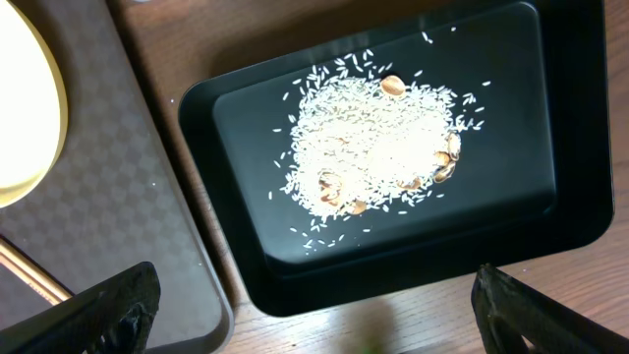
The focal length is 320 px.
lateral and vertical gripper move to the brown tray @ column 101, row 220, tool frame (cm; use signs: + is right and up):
(-18.2, -7.7)
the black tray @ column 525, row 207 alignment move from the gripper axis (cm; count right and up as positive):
(17.5, -6.1)
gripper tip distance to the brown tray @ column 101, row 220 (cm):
25.4
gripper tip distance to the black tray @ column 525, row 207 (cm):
24.2
